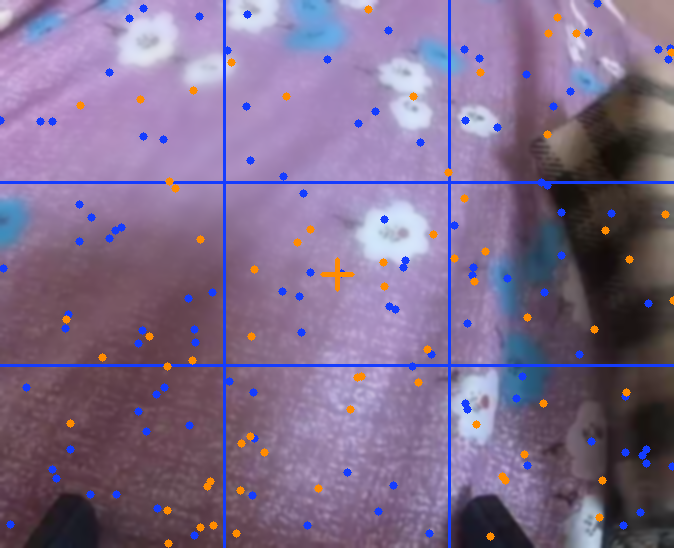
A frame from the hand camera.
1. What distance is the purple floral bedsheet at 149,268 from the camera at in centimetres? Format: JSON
{"result_cm": 14.0}
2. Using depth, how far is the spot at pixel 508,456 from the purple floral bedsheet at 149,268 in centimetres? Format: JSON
{"result_cm": 11.2}
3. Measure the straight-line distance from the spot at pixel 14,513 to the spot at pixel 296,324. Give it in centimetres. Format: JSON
{"result_cm": 8.9}
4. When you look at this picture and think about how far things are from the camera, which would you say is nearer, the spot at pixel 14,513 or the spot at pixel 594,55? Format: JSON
{"result": "spot at pixel 14,513"}
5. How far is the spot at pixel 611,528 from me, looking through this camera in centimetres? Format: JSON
{"result_cm": 11.6}
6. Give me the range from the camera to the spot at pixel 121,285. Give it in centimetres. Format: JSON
{"result_cm": 13.5}
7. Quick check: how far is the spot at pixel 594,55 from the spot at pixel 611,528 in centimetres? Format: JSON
{"result_cm": 26.2}
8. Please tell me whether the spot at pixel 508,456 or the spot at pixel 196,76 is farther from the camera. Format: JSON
{"result": "spot at pixel 196,76"}
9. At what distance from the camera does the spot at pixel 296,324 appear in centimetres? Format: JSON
{"result_cm": 14.0}
